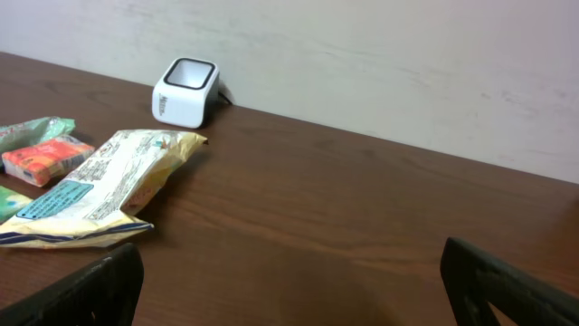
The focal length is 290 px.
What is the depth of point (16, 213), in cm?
25.8
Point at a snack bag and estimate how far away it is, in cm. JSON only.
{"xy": [79, 216], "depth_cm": 24.5}
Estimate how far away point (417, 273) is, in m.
0.318
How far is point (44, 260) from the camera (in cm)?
25.7
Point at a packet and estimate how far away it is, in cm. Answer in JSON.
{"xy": [23, 135], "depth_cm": 34.7}
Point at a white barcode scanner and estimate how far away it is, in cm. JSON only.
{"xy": [185, 91], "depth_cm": 48.4}
